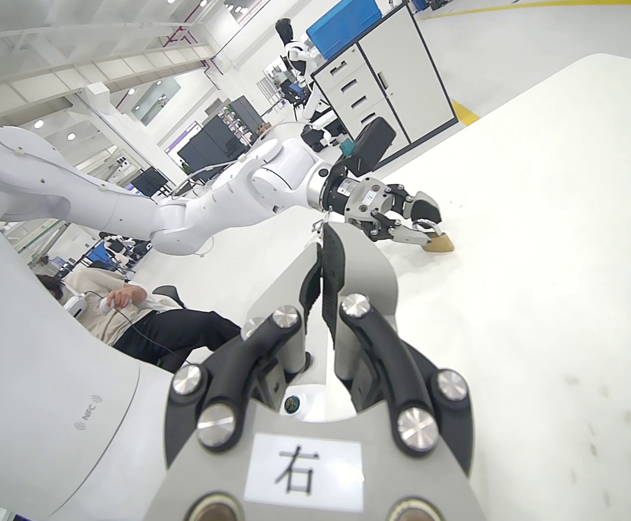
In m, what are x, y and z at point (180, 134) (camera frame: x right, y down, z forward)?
(-2.983, -2.804, 5.658)

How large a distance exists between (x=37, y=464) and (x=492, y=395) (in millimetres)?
461

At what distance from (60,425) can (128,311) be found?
3.554 ft

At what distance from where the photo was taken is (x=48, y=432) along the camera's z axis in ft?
0.858

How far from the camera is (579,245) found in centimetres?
27.2

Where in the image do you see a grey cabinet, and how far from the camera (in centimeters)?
[395, 84], 180.3 centimeters

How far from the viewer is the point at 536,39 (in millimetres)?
2001

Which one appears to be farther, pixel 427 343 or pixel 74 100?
pixel 74 100

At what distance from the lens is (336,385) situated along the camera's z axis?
36.8cm

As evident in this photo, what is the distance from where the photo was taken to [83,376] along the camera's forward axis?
0.309 meters

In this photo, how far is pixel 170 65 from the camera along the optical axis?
511.1 centimetres

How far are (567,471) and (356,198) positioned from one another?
0.330 meters

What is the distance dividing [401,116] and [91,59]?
5410mm

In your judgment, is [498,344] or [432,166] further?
[432,166]

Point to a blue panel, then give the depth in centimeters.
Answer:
(344, 15), 152.1 centimeters

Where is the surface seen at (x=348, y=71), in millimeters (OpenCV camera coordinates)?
(238, -1303, 1754)

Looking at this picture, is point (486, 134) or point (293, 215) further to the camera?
point (293, 215)

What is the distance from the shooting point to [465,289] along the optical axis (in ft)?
1.086

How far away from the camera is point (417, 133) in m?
2.046
